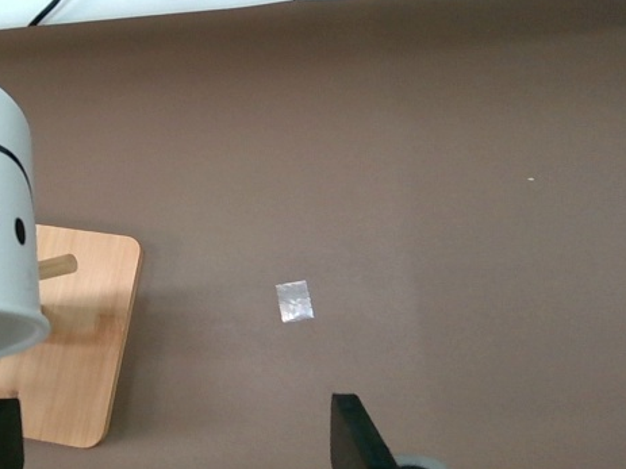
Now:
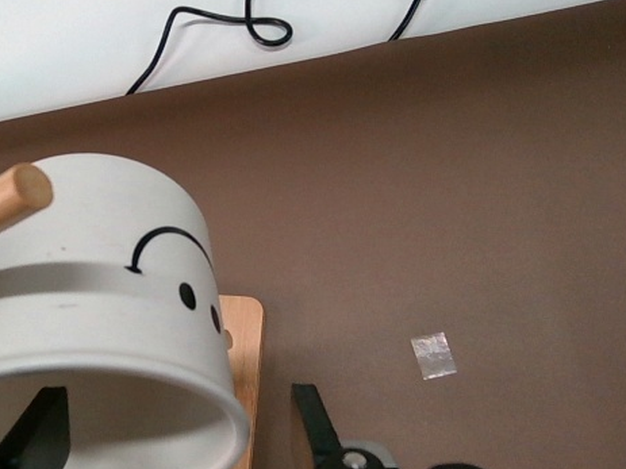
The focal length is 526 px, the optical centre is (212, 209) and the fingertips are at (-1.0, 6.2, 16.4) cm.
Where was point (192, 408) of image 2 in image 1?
out of view
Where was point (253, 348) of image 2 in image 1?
[126, 285]
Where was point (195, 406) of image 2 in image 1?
out of view
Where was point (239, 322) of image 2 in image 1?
[116, 260]
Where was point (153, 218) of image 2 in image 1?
out of view
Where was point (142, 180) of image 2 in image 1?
out of view
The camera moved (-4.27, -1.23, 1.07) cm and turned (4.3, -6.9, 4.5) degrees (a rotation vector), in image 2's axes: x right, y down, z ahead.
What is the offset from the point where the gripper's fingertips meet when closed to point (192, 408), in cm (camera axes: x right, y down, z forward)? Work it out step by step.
Match in image 1: out of view, so can't triangulate
Depth by eye ≈ 17.5 cm
Right of the camera = (x − centre x) × depth ÷ focal length = (192 − 212) × 17.5 ÷ 526 = -0.7 cm
Down from the camera = (y − centre y) × depth ÷ focal length = (408 − 209) × 17.5 ÷ 526 = 6.6 cm
From the fingertips = (right, down, depth) − fingertips = (-0.7, 6.6, 17.5) − (-1.0, 6.2, 16.4) = (0.3, 0.4, 1.1) cm
Between the fingers? maybe
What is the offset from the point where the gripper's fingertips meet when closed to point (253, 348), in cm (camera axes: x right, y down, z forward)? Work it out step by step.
Match in image 1: (126, 285)
Lens distortion: small
Corrected for the turn = (126, 285) rotated by (-4.3, 6.9, -4.5) degrees = (197, 329)
Disparity in x = 197 − 253 = -56 px
Pixels from centre = 197 − 212 = -15 px
Depth = (focal length × move right − pixels from centre × move ahead) ÷ disparity = (526 × (-4.27) − (-15) × 1.07) ÷ (-56) = (-2246.02 − (-16.05)) ÷ (-56) = -2229.97 ÷ (-56) = 39.8 cm
Right of the camera = (x − centre x) × depth ÷ focal length = (253 − 212) × 39.8 ÷ 526 = 3.1 cm
Down from the camera = (y − centre y) × depth ÷ focal length = (348 − 209) × 39.8 ÷ 526 = 10.5 cm
From the fingertips = (right, down, depth) − fingertips = (3.1, 10.5, 39.8) − (-1.0, 6.2, 16.4) = (4.1, 4.3, 23.4) cm
Between the fingers? no
